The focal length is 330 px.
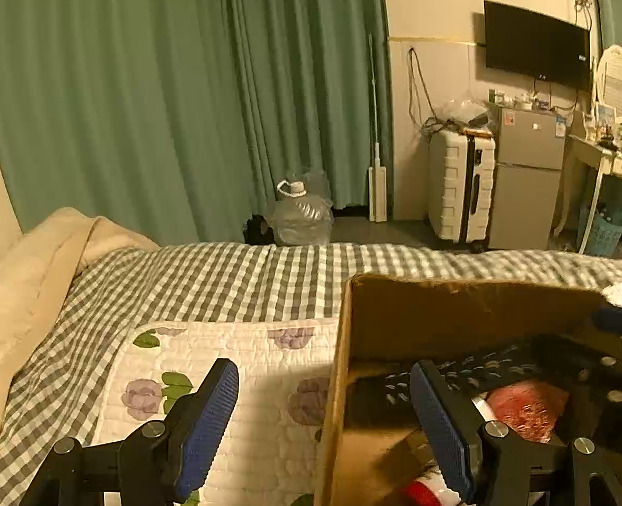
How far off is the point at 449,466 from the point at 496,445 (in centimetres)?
1.4

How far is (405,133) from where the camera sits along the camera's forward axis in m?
1.824

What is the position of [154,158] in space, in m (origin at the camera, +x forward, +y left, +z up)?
(1.171, 0.630, 0.390)

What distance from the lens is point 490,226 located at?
5.123 feet

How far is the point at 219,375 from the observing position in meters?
0.096

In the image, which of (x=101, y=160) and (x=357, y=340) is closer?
(x=357, y=340)

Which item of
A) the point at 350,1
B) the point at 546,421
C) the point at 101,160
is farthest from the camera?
the point at 350,1

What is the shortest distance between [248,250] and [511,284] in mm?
347

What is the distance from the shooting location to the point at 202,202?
1541 millimetres

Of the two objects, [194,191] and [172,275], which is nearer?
[172,275]

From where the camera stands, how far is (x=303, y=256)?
42.9 cm

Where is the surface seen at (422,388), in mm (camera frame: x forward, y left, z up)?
(97, -37, -45)

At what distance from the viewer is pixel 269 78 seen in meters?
1.848

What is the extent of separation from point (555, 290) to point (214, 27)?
6.572ft

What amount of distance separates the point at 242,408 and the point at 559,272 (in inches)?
16.30

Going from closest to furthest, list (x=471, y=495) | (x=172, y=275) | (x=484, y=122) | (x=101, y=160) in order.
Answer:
(x=471, y=495), (x=172, y=275), (x=101, y=160), (x=484, y=122)

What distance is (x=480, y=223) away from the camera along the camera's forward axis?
5.115 ft

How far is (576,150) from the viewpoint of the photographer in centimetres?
138.4

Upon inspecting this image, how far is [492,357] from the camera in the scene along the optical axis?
22.9 centimetres

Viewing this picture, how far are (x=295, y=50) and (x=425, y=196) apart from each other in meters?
1.233

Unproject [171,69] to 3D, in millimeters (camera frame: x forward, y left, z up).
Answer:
(1189, 621, 826)

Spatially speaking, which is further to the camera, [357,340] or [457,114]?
[457,114]

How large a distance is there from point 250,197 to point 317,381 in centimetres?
193.8
